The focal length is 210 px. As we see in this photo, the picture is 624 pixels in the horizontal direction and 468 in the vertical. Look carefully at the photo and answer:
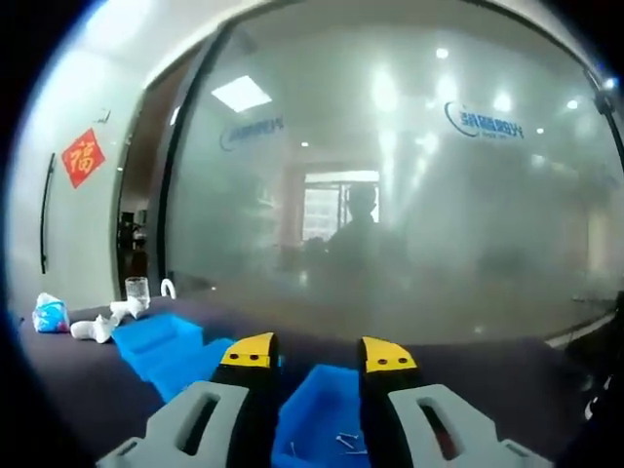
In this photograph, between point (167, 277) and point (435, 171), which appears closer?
point (435, 171)

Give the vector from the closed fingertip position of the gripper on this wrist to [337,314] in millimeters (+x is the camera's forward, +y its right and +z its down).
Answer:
(318, 21, 110)

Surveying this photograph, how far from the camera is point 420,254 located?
1.283ft

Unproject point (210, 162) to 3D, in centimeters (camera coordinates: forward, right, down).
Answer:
(55.6, -36.3, -25.2)

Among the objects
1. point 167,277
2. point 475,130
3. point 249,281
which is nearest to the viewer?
point 475,130

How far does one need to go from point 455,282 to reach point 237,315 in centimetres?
55.4

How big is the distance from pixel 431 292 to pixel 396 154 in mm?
304

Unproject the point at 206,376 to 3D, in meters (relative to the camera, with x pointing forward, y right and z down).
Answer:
(0.226, -0.178, 0.206)

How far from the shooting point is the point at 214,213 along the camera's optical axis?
21.59 inches

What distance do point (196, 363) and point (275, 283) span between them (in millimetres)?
287

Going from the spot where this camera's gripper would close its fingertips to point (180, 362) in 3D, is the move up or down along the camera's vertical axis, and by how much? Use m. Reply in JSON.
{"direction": "down", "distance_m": 0.114}

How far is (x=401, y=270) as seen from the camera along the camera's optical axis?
1.324 ft

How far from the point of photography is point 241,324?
46.3 centimetres

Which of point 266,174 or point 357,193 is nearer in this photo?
point 357,193

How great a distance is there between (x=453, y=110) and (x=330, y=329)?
1.989 ft

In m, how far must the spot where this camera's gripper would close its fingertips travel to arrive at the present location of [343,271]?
0.31

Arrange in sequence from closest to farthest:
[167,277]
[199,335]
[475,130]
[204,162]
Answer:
[199,335] → [475,130] → [204,162] → [167,277]

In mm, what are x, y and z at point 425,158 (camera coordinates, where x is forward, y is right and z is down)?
(381, 219, -177)

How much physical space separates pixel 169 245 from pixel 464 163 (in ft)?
3.14

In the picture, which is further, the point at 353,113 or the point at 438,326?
the point at 353,113

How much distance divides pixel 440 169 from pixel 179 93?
1065 millimetres

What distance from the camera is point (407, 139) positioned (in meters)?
0.39

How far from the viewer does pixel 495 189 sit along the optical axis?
0.33 meters

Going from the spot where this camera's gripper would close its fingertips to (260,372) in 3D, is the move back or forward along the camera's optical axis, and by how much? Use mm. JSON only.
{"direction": "back", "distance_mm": 62}

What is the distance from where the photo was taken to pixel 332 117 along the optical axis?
1.431ft

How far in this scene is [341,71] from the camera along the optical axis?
0.42m

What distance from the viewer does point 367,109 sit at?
0.41 meters
